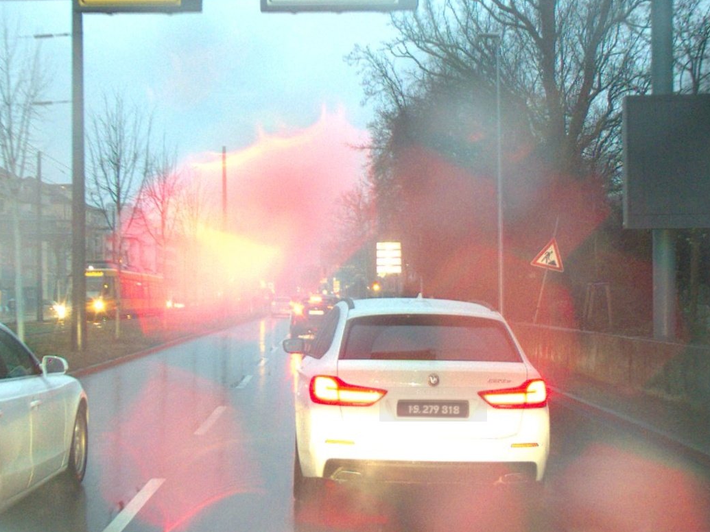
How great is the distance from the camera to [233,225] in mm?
16949

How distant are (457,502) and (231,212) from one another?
1052 cm

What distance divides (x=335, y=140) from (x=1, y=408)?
1105 cm

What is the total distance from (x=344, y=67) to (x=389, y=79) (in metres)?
0.71

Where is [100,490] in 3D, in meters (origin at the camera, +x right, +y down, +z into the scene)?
(-1.97, 1.66, 8.47)

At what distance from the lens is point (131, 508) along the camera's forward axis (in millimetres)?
7607

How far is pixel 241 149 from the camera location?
16.8m

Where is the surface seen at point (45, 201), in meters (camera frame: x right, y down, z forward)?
(-4.67, -0.92, 16.54)

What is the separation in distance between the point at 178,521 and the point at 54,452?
993mm

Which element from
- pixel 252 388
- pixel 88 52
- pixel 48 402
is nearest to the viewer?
pixel 252 388

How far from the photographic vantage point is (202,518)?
7003mm

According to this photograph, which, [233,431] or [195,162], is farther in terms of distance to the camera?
[195,162]

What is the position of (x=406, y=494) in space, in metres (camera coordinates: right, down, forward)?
(0.33, 1.38, 7.01)

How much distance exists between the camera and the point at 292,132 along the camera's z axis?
16843 mm

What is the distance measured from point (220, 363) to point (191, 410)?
1.95 ft

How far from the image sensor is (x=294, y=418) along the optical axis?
704 centimetres

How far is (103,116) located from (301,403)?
10.4m

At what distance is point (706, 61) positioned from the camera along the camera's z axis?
19707 mm

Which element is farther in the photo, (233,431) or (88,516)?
(88,516)

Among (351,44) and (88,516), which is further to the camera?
(351,44)

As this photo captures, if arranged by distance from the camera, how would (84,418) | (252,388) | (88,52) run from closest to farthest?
(252,388), (84,418), (88,52)

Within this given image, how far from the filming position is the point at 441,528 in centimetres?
700

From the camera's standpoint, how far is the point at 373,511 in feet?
22.9
